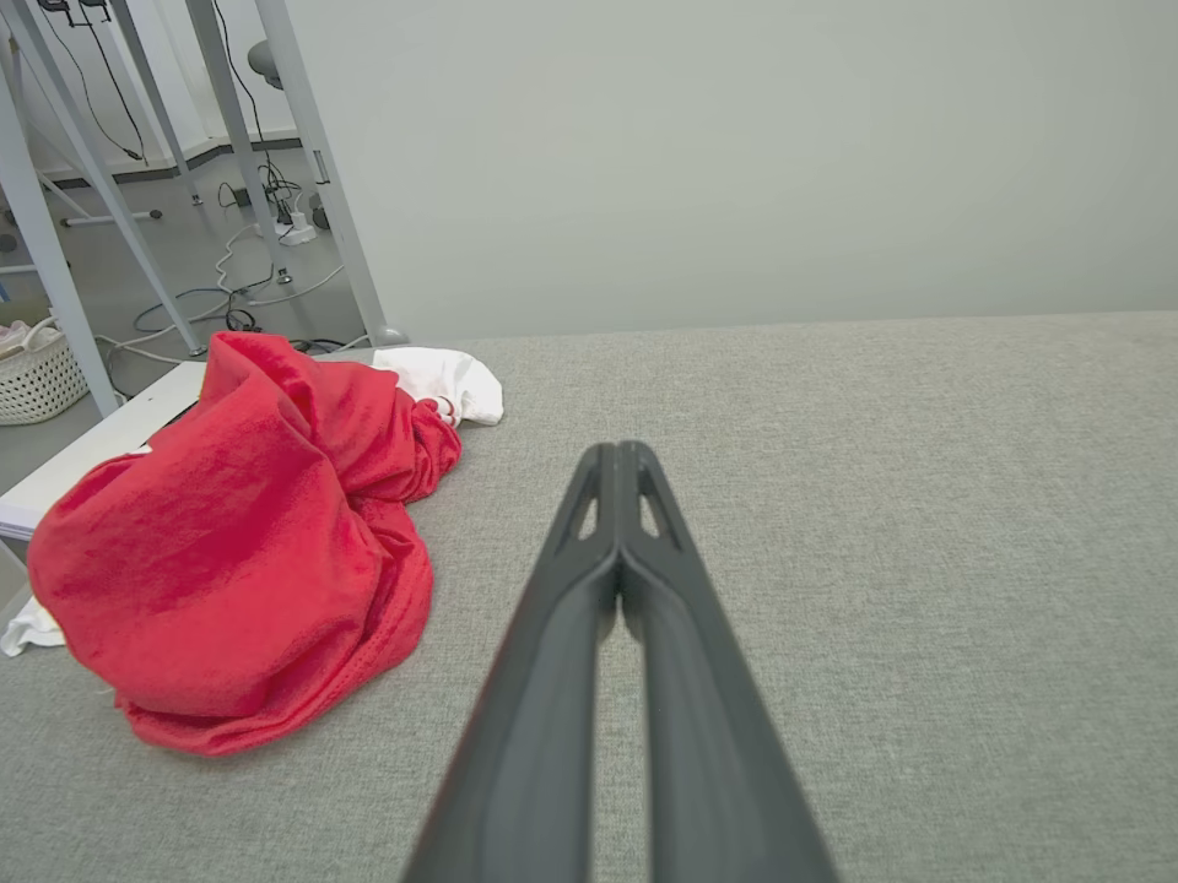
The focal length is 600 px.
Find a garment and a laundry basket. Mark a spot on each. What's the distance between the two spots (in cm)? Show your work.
Garment: pixel (238, 552), depth ≈ 22.4 cm
Laundry basket: pixel (5, 374), depth ≈ 103.0 cm
Difference across the image ≈ 92.5 cm
Depth difference = 103.0 - 22.4 = 80.6 cm
Distance = √(difference across the image² + depth difference²) = √(92.5² + 80.6²) = 122.7 cm
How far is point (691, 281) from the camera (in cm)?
68.7
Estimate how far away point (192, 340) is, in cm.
126.8
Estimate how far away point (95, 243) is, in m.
2.02
